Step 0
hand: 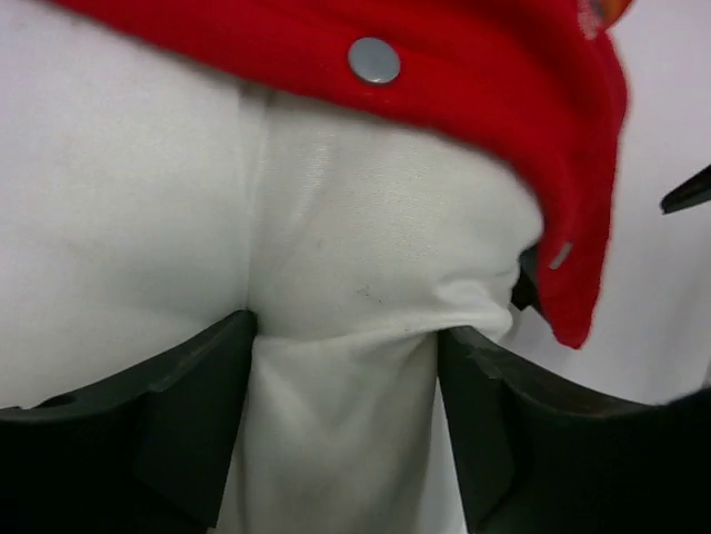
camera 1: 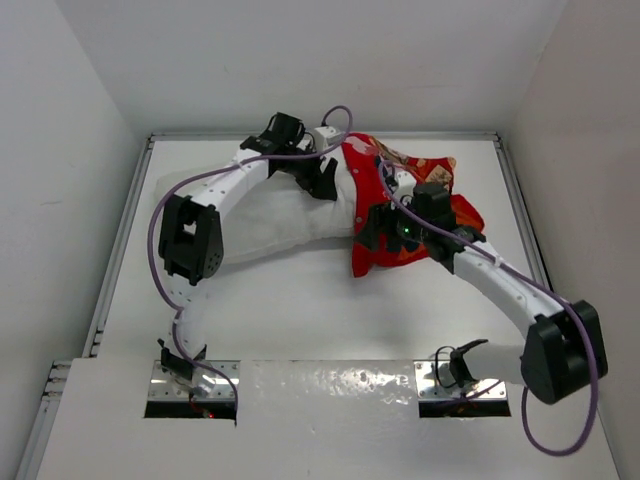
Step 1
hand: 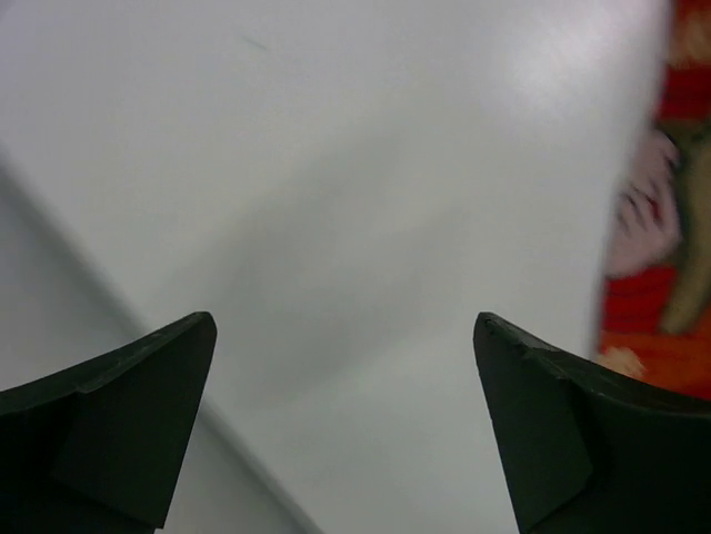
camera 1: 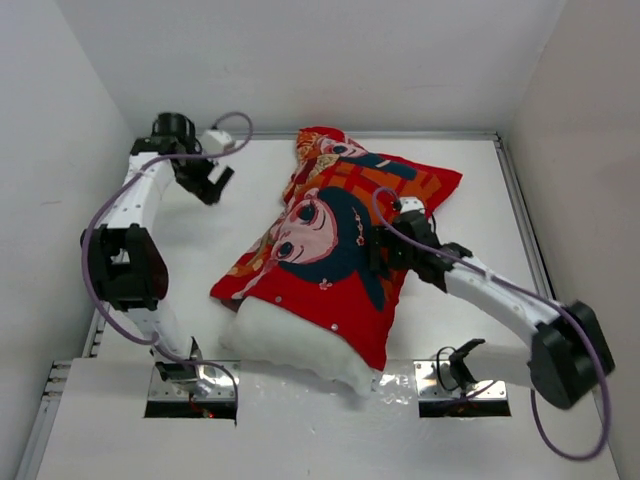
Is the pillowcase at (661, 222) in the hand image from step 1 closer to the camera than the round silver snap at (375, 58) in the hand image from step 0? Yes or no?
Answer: No.
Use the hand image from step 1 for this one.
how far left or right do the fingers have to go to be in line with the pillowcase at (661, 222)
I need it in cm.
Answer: right: 18.4
